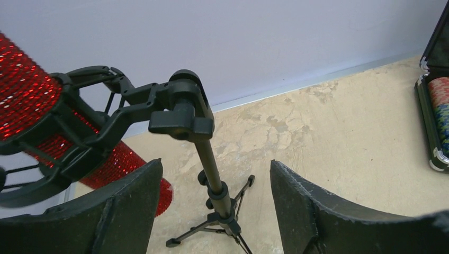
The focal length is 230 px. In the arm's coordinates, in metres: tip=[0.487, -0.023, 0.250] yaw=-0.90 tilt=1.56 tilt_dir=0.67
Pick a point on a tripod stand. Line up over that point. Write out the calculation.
Tripod stand: pixel (208, 158)
Where the gripper would land: (215, 166)
Offset right in the image ≈ -0.005 m
Offset up in the image ≈ 0.009 m
Image right, in the arm's axes = (cos(yaw), sin(yaw)) = (cos(-0.90), sin(-0.90)) = (0.622, -0.783)
Image up, in the arm's axes = (-sin(yaw), cos(yaw)) = (0.783, 0.622)
Move = offset right × image right + offset up × image up = -0.005 × (0.622, -0.783) + 0.009 × (0.783, 0.622) = (0.004, 0.010) m
Goal = tip + move = (0.487, -0.023) + (0.004, 0.010) = (0.491, -0.013) m
Distance to move = √(0.004² + 0.010²) = 0.011 m
Already lined up (within 0.02 m)? 0.011 < 0.02, so yes
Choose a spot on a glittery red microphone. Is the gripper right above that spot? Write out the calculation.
Glittery red microphone: pixel (27, 84)
Where the gripper would land: (215, 166)
Offset right in the image ≈ -0.075 m
Offset up in the image ≈ 0.003 m
Image right, in the arm's axes = (cos(yaw), sin(yaw)) = (cos(-0.90), sin(-0.90)) = (0.622, -0.783)
Image up, in the arm's axes = (-sin(yaw), cos(yaw)) = (0.783, 0.622)
Move = offset right × image right + offset up × image up = -0.075 × (0.622, -0.783) + 0.003 × (0.783, 0.622) = (-0.044, 0.061) m
Goal = tip + move = (0.487, -0.023) + (-0.044, 0.061) = (0.443, 0.038) m
Distance to move = √((-0.044)² + 0.061²) = 0.075 m
Lined up (within 0.02 m)? 0.075 ≥ 0.02, so no
